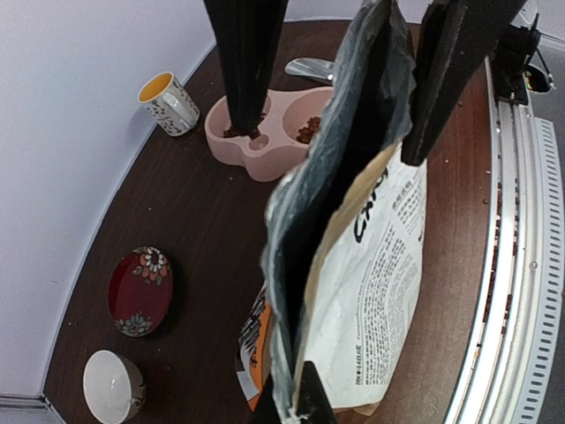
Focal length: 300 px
### Which is closer to where the photo was taken from, the surface at (167, 87) or the surface at (239, 95)? Reply in plain English.
Of the surface at (167, 87) and the surface at (239, 95), the shallower in depth is the surface at (239, 95).

### What distance separates the surface at (124, 403) from the camera? No need to be exact. Reply in plain English.
Seen from the camera, the surface at (124, 403) lies at a depth of 36 cm.

### What's the range from the camera to the surface at (153, 403)? No need to be exact. Reply in plain English.
The distance between the lens and the surface at (153, 403) is 37 cm.

### What's the depth to the surface at (450, 132)? No need to be exact. Reply in plain English.
The camera is separated from the surface at (450, 132) by 42 cm.

### Of the surface at (108, 274) and the surface at (448, 185), which sits deeper in the scene? Reply in plain English.
Out of the surface at (108, 274) and the surface at (448, 185), the one further from the camera is the surface at (108, 274).

### How far is the surface at (108, 274) located from the surface at (450, 132)? No need to be exact. Reply in plain English.
Straight-line distance, the surface at (108, 274) to the surface at (450, 132): 67 cm.

### Distance between the surface at (239, 95) and the surface at (124, 403) please
No need to be exact. Reply in plain English.
The 3D distance between the surface at (239, 95) and the surface at (124, 403) comes to 49 cm.

